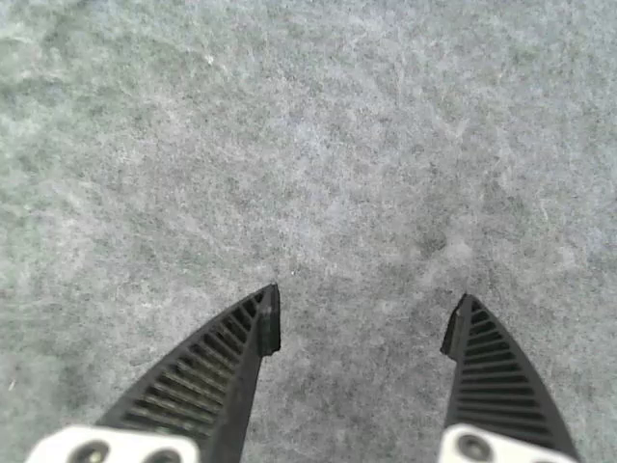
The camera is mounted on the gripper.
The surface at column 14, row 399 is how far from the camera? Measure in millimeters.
approx. 130mm
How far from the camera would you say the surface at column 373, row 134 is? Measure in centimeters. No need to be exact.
approx. 18cm
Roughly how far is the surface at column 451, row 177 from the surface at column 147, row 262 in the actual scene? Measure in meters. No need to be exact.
approx. 0.12m
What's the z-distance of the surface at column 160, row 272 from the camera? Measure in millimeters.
approx. 148mm
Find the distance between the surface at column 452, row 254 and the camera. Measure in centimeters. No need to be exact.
approx. 17cm
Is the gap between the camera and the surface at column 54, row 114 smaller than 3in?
no
